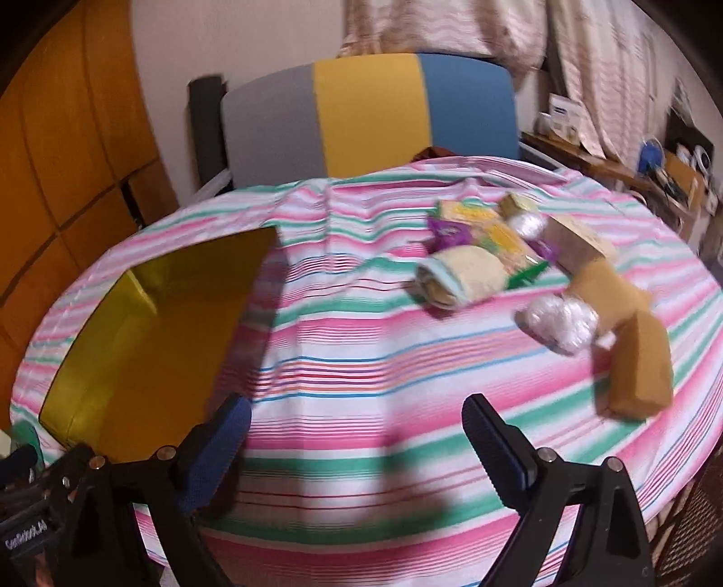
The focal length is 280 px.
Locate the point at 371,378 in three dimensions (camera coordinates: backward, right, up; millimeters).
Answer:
(-200, 12, -48)

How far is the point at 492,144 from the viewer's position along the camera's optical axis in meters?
0.795

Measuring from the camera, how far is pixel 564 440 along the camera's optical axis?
0.137m

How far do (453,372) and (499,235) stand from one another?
0.170 metres

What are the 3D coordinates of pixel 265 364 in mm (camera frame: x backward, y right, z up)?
(-217, -75, -43)

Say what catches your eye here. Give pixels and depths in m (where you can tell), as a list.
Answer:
- open gold tin (149,334): 0.273 m
- tan block (639,366)
- rolled cloth (460,278): 0.209 m
- counter (361,375): 0.201 m

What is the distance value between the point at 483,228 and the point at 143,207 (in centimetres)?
130.2

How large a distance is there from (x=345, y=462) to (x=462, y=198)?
0.400 meters

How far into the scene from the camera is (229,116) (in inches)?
30.11

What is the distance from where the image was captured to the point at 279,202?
17.37 inches

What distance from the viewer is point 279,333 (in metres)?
0.236

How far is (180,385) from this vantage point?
0.217m

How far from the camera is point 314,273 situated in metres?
0.285

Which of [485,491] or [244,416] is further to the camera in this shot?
[485,491]

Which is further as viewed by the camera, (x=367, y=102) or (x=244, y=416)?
(x=367, y=102)

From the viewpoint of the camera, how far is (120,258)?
0.465 m

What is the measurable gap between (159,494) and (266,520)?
0.120m

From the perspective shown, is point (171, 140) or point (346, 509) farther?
point (171, 140)
